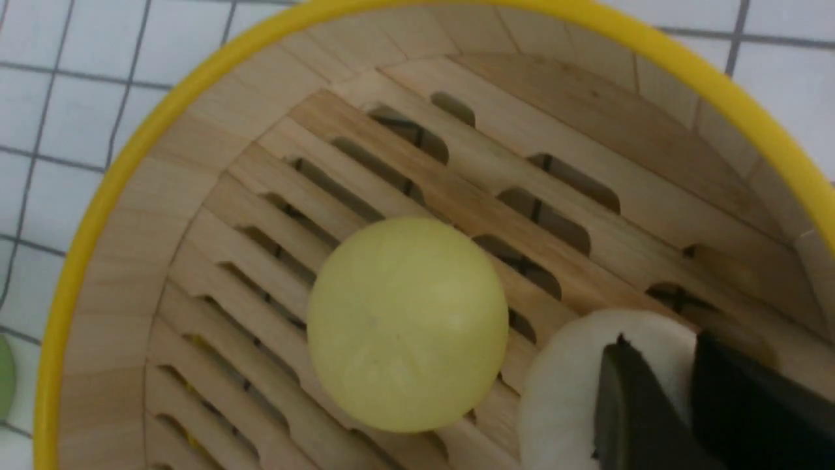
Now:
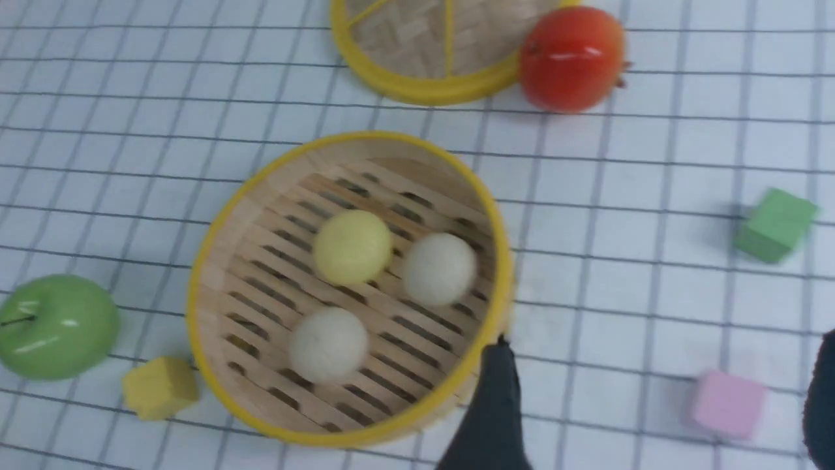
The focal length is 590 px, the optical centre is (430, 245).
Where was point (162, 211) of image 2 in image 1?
[70, 146]
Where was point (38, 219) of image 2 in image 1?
out of view
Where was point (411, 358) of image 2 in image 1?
out of view
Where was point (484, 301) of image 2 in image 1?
out of view
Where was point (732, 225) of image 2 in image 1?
out of view
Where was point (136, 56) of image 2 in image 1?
out of view
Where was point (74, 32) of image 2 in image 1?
out of view
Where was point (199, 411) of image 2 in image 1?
out of view
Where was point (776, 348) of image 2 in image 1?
out of view
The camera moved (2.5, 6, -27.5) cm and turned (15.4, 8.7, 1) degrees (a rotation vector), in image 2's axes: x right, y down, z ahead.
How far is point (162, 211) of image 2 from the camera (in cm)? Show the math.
In image 1: (70, 146)
Lens distortion: small
With the camera's turn undone = (70, 146) rotated by (-15.4, -8.7, -1) degrees = (-64, 312)
Shift in x = -64 - 162 = -226 px
Pixels from centre = -64 - 430 = -494 px
Depth = (focal length * move right - pixels from centre * move ahead) / shift = (590 * 2.5 - (-494) * (-27.5)) / (-226) = (1475 - 13585) / (-226) = -12110 / (-226) = 53.6 cm
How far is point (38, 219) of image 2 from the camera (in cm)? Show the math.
In image 1: out of view, so can't triangulate
Depth: about 56.7 cm
